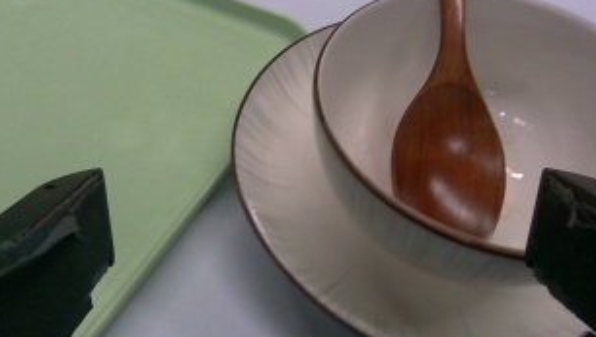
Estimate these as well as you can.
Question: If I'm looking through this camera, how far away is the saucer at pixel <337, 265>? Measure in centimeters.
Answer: The camera is 16.7cm from the saucer at pixel <337, 265>.

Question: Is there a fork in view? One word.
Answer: No

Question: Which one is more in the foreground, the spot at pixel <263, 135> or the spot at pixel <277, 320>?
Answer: The spot at pixel <277, 320> is in front.

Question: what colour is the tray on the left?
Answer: The tray is light green.

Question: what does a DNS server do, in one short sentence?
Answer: It translates domain names into IP addresses.

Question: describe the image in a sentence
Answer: A wooden spoon rests in a pale, brown-rimmed bowl on a matching plate, next to a green tray, with dark gripper fingers at both sides of the frame.

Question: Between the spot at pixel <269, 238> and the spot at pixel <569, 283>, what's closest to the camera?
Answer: The spot at pixel <569, 283> is closest.

